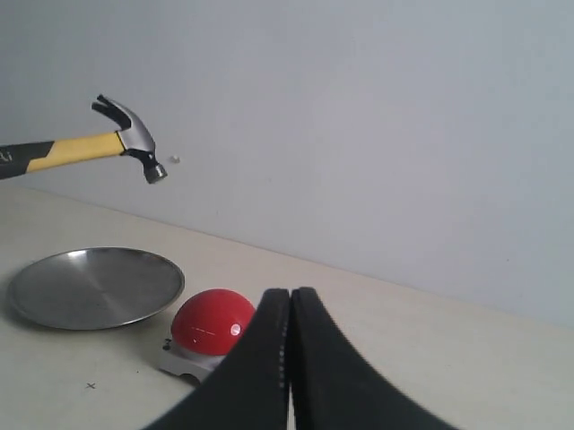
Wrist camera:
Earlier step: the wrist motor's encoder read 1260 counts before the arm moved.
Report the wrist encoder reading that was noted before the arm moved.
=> 1260 counts
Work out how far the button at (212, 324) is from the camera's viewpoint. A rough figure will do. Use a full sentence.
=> The distance from the camera to the button at (212, 324) is 17 in.
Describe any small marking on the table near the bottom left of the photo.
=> There is a small dark cross-shaped mark on the table.
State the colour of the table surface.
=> pale beige
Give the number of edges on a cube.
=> 12
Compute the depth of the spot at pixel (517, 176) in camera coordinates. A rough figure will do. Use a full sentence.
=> Measured from the camera, the spot at pixel (517, 176) is 24 in away.
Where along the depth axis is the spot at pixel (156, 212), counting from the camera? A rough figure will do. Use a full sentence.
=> The camera is separated from the spot at pixel (156, 212) by 32 in.
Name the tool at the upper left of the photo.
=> a claw hammer
